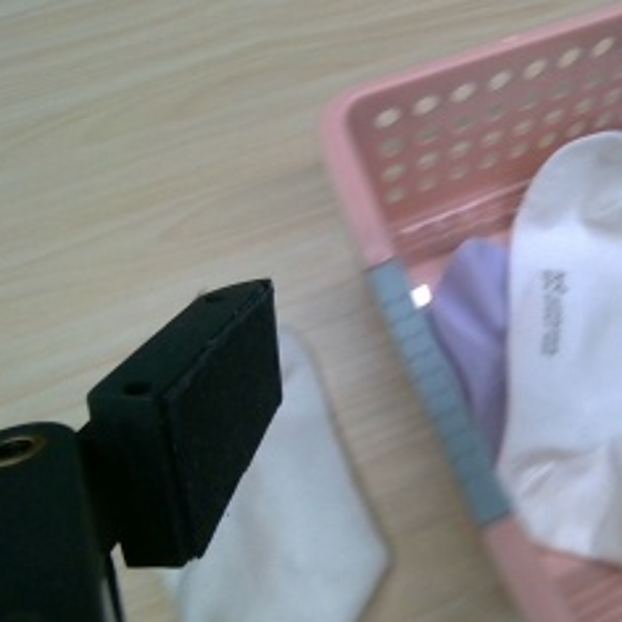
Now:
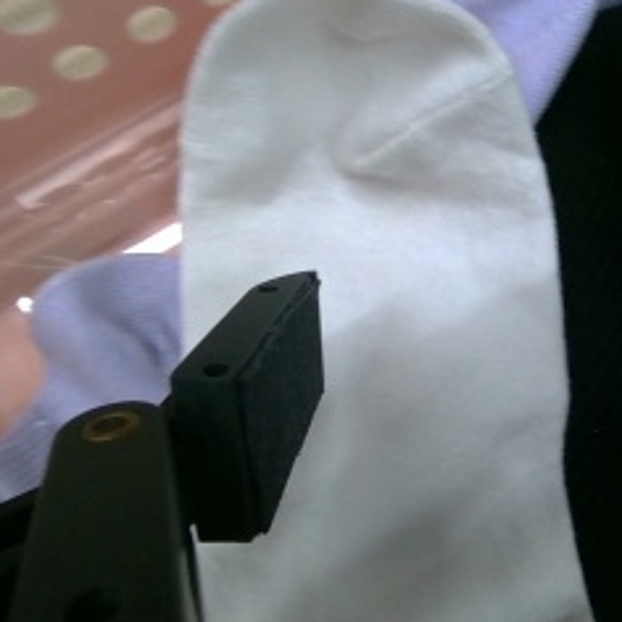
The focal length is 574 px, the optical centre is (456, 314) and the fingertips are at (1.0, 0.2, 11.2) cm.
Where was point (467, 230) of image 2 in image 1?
out of view
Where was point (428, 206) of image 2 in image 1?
out of view
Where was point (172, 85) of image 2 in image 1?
[517, 173]
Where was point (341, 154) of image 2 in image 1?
[588, 210]
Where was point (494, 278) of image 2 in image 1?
out of view
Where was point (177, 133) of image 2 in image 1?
[524, 192]
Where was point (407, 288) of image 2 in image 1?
[613, 276]
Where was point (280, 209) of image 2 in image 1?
[553, 234]
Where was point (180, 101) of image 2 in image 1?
[526, 179]
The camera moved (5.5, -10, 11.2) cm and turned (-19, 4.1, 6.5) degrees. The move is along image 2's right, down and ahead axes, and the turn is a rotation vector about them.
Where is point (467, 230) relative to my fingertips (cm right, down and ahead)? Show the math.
In image 1: out of view, so can't triangulate
Depth by eye ≈ 11.8 cm
Right of the camera = (x − centre x) × depth / focal length = (467 − 456) × 11.8 / 574 = 0.2 cm
Down from the camera = (y − centre y) × depth / focal length = (230 − 314) × 11.8 / 574 = -1.7 cm
Offset = (right, down, depth) − fingertips = (0.2, -1.7, 11.8) − (1.0, 0.2, 11.2) = (-0.8, -1.9, 0.6) cm
Between the fingers? maybe
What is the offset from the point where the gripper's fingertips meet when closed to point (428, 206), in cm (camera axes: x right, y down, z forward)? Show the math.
In image 1: out of view, so can't triangulate
Depth by eye ≈ 11.9 cm
Right of the camera = (x − centre x) × depth / focal length = (428 − 456) × 11.9 / 574 = -0.6 cm
Down from the camera = (y − centre y) × depth / focal length = (206 − 314) × 11.9 / 574 = -2.2 cm
Offset = (right, down, depth) − fingertips = (-0.6, -2.2, 11.9) − (1.0, 0.2, 11.2) = (-1.6, -2.4, 0.7) cm
Between the fingers? no
